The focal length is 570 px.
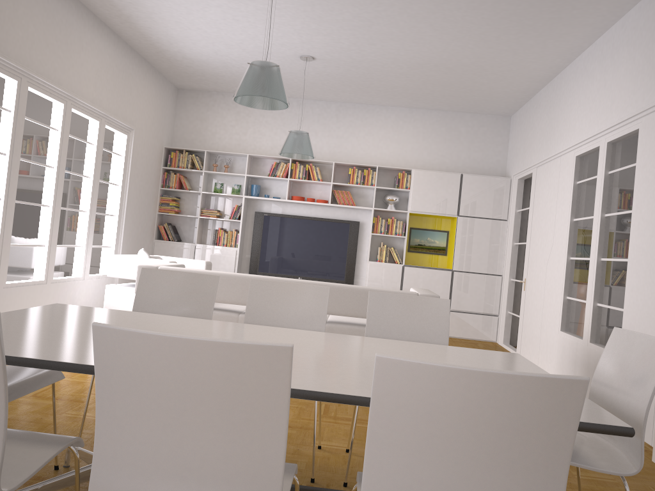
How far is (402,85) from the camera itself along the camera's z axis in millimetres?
7889

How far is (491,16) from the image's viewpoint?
5.40 meters

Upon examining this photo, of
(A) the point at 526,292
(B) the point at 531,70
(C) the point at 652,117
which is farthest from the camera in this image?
(A) the point at 526,292

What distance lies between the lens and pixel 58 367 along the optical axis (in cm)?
175

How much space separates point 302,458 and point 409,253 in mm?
6021

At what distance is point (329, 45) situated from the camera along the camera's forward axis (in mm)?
6579

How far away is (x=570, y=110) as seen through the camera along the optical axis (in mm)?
6252

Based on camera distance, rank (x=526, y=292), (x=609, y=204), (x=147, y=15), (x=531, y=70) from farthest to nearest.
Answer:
(x=526, y=292)
(x=531, y=70)
(x=147, y=15)
(x=609, y=204)

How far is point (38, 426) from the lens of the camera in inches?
125

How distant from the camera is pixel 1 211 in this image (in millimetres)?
5080

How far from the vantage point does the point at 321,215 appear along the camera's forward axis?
29.4 feet

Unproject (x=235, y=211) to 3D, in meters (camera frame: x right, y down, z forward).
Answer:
(-1.43, -0.34, 8.83)

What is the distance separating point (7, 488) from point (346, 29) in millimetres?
5502

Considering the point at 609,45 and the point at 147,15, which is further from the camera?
the point at 147,15

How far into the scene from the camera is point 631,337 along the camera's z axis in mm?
2360

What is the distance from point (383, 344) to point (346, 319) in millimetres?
2410

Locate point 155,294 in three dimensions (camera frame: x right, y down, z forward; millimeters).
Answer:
(-1019, 359, 3351)

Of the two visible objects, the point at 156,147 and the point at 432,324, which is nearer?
the point at 432,324

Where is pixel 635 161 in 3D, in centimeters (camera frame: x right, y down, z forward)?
(256, -60, 471)

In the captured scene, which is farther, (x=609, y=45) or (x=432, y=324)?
(x=609, y=45)

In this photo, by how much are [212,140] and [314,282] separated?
5.08 metres

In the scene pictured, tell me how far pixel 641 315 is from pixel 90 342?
12.8ft

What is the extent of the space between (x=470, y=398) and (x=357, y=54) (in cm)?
608
